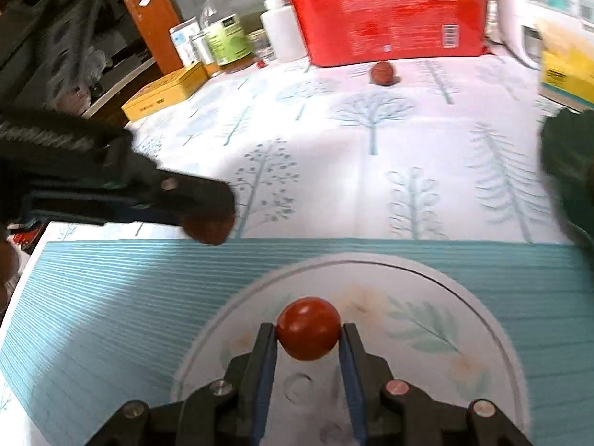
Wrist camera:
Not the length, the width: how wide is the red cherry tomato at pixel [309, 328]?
2.6 cm
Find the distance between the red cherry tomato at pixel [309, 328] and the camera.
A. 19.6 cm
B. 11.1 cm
B.
